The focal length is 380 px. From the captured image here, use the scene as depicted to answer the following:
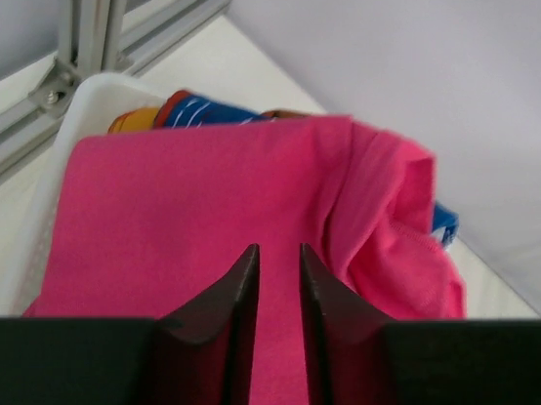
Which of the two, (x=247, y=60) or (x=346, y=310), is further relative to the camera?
(x=247, y=60)

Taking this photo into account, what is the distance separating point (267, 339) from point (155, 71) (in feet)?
1.390

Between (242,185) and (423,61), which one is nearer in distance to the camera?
(242,185)

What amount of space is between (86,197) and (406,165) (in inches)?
8.13

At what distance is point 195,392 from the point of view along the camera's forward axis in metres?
0.053

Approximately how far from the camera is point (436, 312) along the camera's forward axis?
7.43 inches

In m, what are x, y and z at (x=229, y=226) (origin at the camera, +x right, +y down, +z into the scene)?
(-0.025, 0.015, 0.238)

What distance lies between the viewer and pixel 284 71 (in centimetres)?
64.4

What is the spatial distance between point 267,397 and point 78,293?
13.4 centimetres

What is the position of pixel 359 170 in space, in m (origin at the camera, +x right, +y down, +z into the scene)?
(0.048, -0.017, 0.202)

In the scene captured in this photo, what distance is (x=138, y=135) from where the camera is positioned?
0.883 feet

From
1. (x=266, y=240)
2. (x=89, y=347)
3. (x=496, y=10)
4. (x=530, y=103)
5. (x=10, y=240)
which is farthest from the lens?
(x=530, y=103)

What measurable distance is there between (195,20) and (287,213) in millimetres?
435

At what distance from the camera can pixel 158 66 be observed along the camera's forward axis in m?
0.528

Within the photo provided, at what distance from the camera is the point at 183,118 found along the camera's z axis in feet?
1.034

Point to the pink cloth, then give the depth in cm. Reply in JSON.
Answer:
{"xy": [211, 194], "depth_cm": 24.2}

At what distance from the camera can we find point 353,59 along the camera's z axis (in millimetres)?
571

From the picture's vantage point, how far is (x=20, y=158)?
0.392 meters
